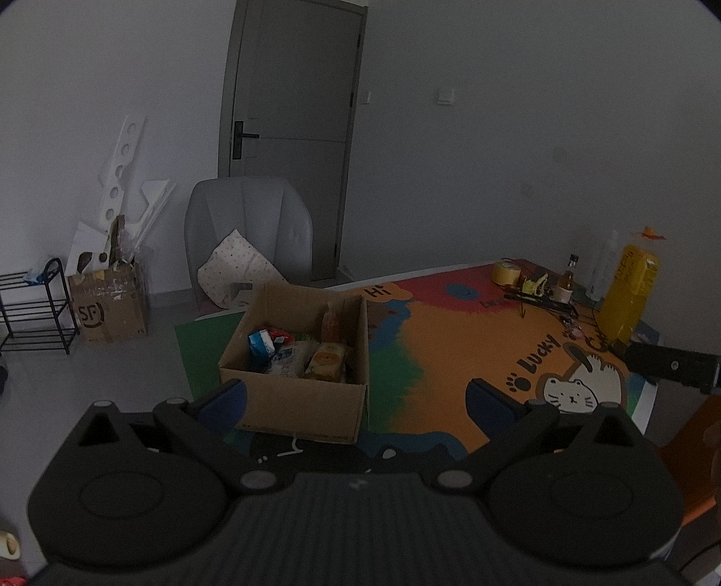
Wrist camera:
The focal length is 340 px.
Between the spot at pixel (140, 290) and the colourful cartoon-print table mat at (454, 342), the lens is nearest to the colourful cartoon-print table mat at (454, 342).
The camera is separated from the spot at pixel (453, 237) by 1.5 meters.
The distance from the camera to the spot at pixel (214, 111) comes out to 1.6 meters.
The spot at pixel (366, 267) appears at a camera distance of 2.2 meters.
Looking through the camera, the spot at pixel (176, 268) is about 1.9 meters away.
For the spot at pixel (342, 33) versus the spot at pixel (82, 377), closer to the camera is the spot at pixel (82, 377).
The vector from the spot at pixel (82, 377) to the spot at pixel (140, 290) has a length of 0.6 meters.
